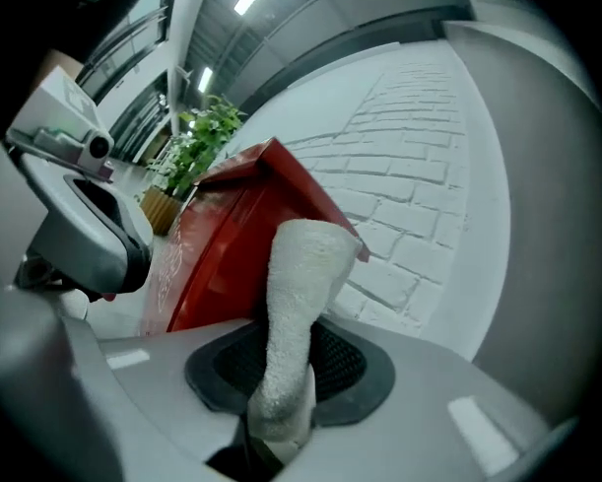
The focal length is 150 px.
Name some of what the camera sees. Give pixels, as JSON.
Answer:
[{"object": "cloth", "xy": [301, 309]}]

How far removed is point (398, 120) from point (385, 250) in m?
0.416

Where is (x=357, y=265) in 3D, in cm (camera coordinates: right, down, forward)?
(10.1, 4.4, 25.7)

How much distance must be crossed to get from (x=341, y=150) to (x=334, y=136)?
0.105m

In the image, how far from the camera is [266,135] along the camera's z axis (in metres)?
0.964

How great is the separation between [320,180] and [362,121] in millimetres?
291

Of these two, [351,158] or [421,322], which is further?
[351,158]

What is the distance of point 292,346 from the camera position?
0.069 meters

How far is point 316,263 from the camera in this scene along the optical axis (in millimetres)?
79

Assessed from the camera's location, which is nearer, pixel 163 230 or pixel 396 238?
pixel 396 238

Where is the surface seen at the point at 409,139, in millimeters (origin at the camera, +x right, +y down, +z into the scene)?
(279, -258, 289)

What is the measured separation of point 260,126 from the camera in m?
1.261

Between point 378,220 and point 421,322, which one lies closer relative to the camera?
point 421,322

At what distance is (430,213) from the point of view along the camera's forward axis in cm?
21.3

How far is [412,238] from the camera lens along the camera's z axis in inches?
8.63

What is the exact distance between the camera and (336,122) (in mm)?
495

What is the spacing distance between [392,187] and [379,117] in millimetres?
324

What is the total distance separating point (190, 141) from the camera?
90.3cm
